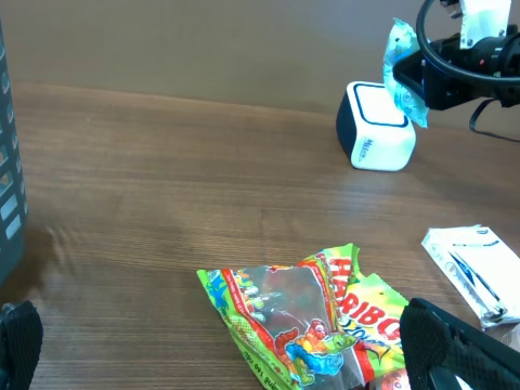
- the white barcode scanner broader than 0.2 m
(Y/N)
- N.
- What distance separates the white barcode scanner from the camera?
- 0.484 m.
